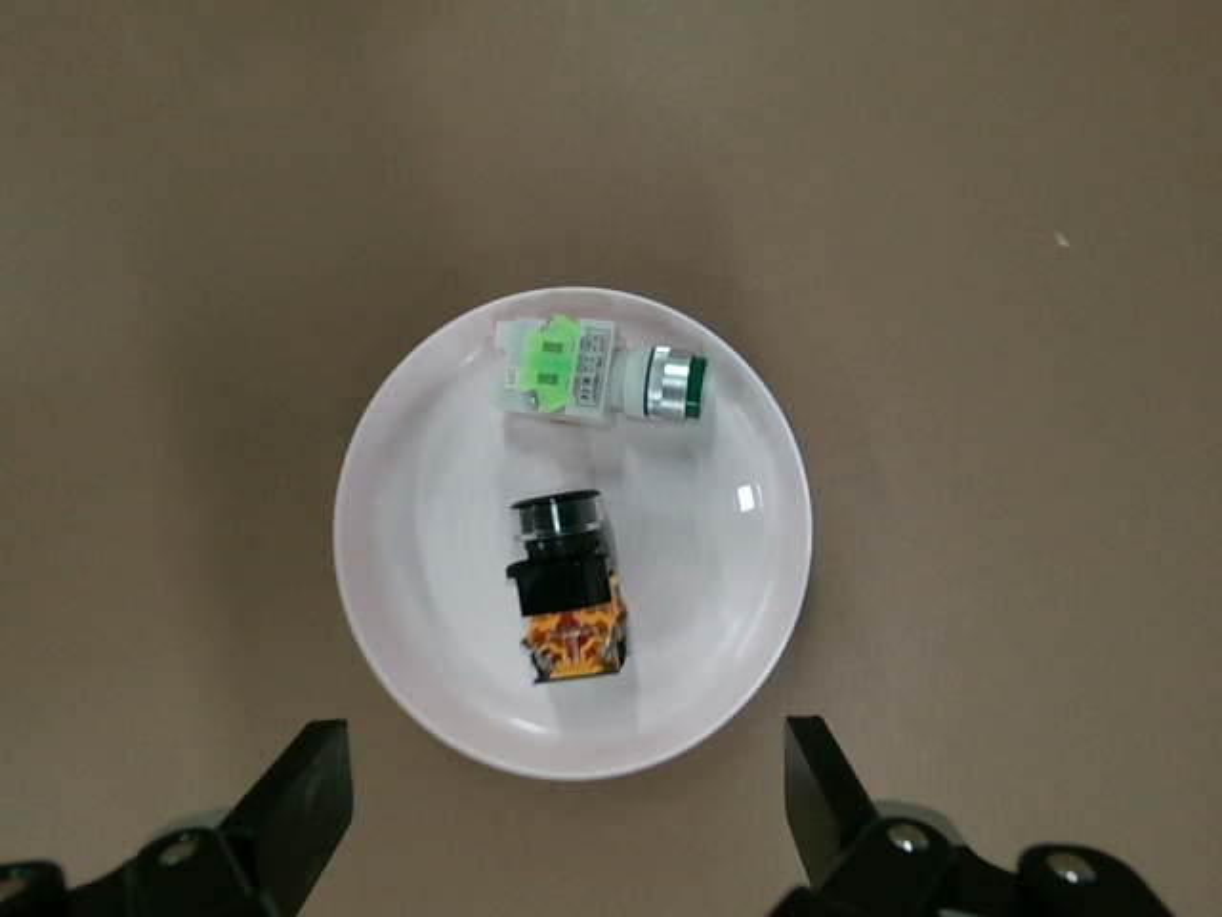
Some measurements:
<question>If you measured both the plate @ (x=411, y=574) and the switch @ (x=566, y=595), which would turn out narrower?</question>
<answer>The switch</answer>
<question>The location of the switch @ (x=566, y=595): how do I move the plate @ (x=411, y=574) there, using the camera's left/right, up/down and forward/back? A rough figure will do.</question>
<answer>7 centimetres to the right, 0 centimetres down and 4 centimetres back</answer>
